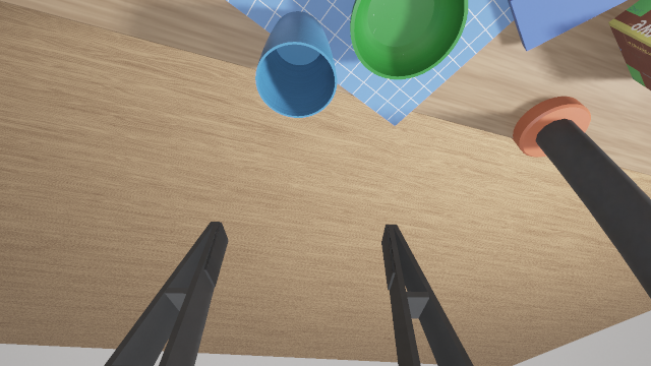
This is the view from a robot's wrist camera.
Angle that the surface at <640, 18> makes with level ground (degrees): 90
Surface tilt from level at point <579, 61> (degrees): 0
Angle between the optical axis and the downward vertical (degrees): 45
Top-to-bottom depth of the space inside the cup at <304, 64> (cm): 9.6
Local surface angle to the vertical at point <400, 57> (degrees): 40
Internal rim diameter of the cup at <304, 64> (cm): 6.8
